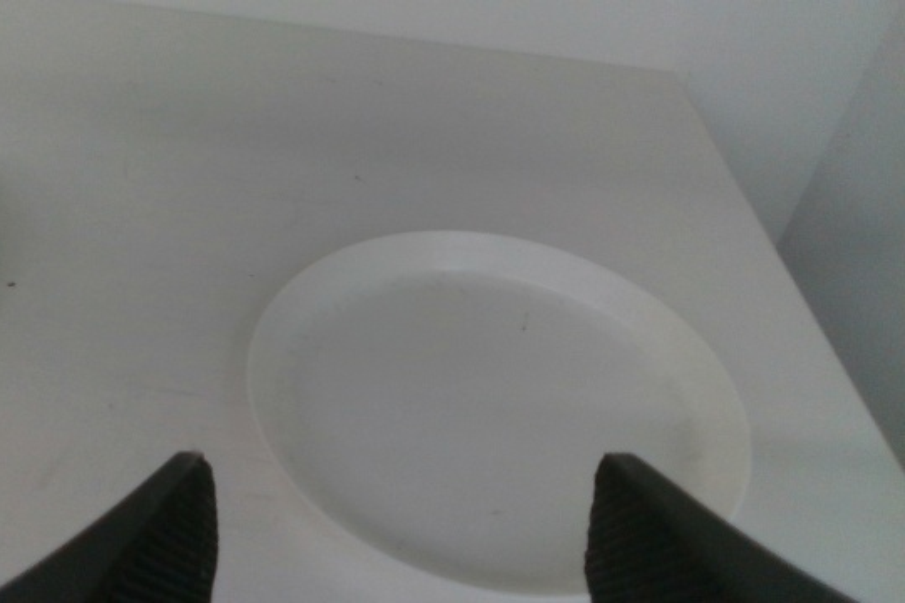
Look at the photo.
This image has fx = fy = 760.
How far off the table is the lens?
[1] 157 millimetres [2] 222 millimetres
2
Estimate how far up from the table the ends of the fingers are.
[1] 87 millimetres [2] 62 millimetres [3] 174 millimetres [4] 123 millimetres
4
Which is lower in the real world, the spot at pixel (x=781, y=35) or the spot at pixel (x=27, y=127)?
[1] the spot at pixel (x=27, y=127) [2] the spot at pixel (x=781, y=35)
1
